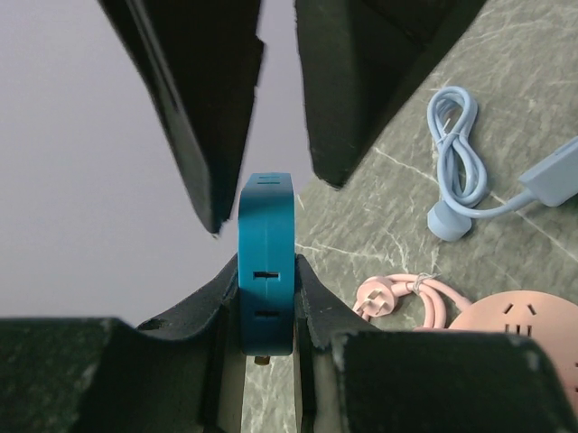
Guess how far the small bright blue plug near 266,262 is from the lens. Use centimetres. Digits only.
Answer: 10.5
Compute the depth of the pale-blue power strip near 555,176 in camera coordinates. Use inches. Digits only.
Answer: 9.6
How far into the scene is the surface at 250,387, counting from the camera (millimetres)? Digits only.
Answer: 66
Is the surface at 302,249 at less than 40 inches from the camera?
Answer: yes
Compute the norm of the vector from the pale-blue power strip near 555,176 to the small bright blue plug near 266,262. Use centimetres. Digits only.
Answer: 24.3
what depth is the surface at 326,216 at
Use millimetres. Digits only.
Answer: 536
